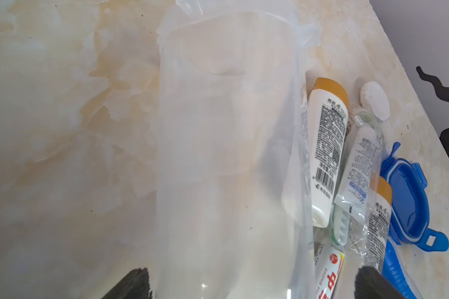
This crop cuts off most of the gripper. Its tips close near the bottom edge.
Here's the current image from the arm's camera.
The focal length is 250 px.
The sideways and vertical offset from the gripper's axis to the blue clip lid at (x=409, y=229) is 18 cm right and 13 cm down.
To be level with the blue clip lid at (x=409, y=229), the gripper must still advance 15 cm.
